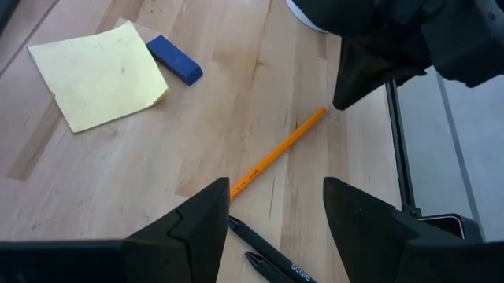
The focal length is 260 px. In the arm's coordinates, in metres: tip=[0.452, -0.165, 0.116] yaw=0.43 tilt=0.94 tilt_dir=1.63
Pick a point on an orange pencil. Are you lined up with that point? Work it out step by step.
Orange pencil: at (239, 188)
Spot straight below the gripper: (211, 227)
Offset right in the image ≈ 0.019 m
Offset up in the image ≈ 0.032 m
Image right, in the arm's axes = (cos(yaw), sin(yaw)) = (cos(0.43), sin(0.43)) = (0.909, 0.417)
Image up, in the arm's axes = (-sin(yaw), cos(yaw)) = (-0.417, 0.909)
Move = offset right * image right + offset up * image up = 0.019 * (0.909, 0.417) + 0.032 * (-0.417, 0.909) = (0.004, 0.037) m
Goal = tip + move = (0.452, -0.165) + (0.004, 0.037) = (0.456, -0.128) m
Length of the move = sqrt(0.004^2 + 0.037^2) = 0.037 m
Lined up (within 0.02 m)? 0.037 >= 0.02, so no
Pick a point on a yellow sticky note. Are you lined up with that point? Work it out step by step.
Yellow sticky note: at (98, 69)
Spot straight below the gripper: (211, 227)
Offset right in the image ≈ -0.101 m
Offset up in the image ≈ 0.110 m
Image right, in the arm's axes = (cos(yaw), sin(yaw)) = (cos(0.43), sin(0.43)) = (0.909, 0.417)
Image up, in the arm's axes = (-sin(yaw), cos(yaw)) = (-0.417, 0.909)
Move = offset right * image right + offset up * image up = -0.101 * (0.909, 0.417) + 0.110 * (-0.417, 0.909) = (-0.138, 0.058) m
Goal = tip + move = (0.452, -0.165) + (-0.138, 0.058) = (0.314, -0.107) m
Length of the move = sqrt((-0.138)^2 + 0.058^2) = 0.150 m
Lined up (within 0.02 m)? 0.150 >= 0.02, so no
